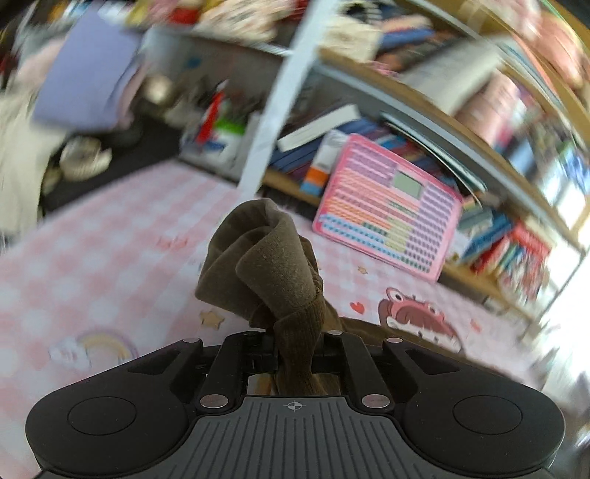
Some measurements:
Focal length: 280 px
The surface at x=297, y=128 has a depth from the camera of 19.2 in.
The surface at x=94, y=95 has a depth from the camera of 11.6 in.
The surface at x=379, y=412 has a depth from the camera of 2.2 in.
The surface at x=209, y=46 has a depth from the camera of 25.1 in.
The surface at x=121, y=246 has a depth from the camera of 11.1 in.
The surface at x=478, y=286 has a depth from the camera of 23.7 in.
